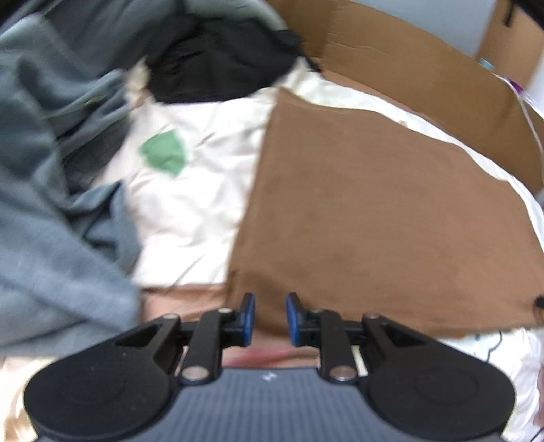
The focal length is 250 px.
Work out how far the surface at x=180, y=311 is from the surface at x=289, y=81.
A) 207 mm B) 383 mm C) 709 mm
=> B)
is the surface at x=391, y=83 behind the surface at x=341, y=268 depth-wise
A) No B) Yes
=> B)
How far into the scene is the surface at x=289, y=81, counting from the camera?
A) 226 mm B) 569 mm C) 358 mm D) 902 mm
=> C)
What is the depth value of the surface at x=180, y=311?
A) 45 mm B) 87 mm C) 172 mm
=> C)
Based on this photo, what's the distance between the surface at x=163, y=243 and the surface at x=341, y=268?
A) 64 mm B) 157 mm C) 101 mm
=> B)
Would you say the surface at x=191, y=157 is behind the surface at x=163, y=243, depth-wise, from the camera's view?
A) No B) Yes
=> B)
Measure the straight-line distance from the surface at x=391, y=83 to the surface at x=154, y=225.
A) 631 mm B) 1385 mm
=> A)
